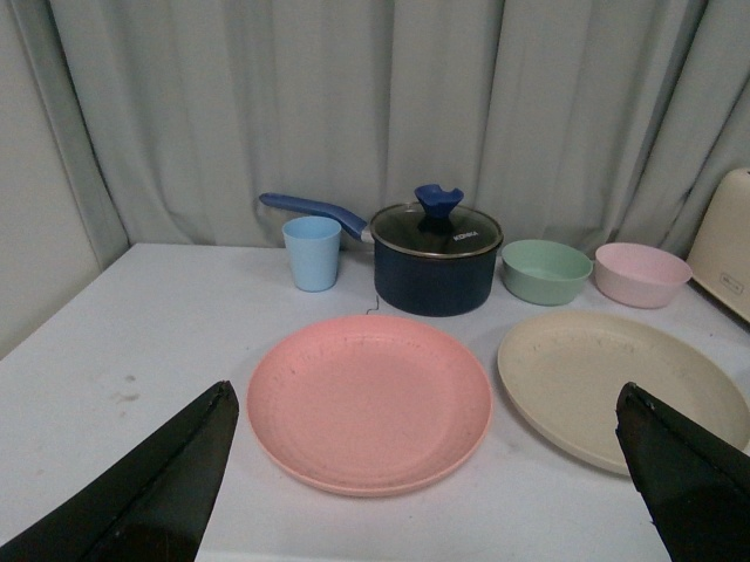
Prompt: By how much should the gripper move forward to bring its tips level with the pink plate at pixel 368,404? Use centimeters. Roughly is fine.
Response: 26 centimeters.

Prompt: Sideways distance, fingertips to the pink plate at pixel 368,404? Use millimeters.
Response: Left by 15 millimeters.

